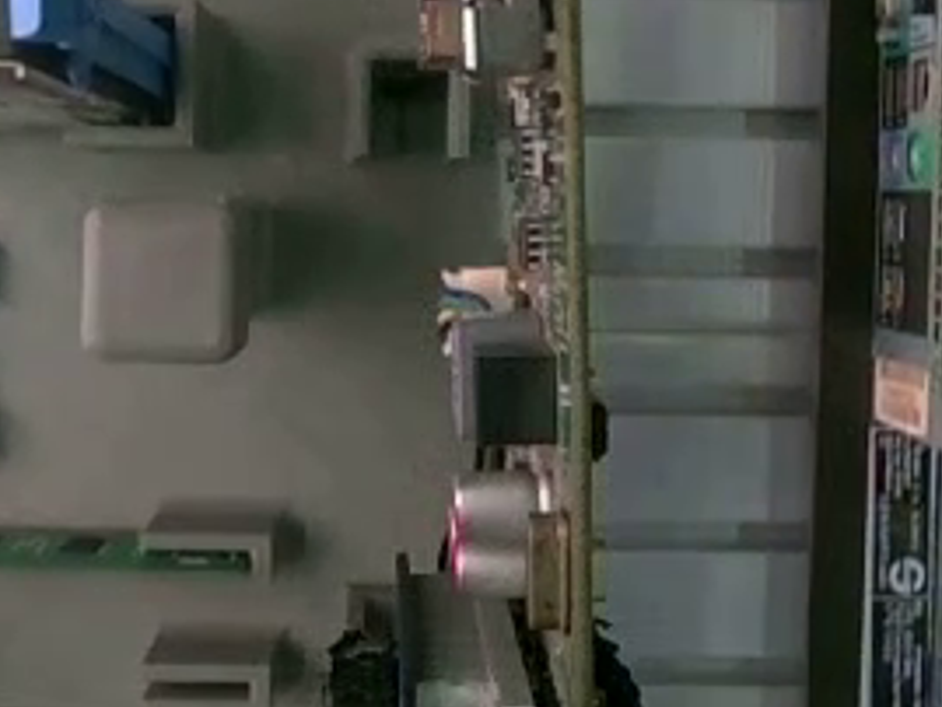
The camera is 387 mm above the table.
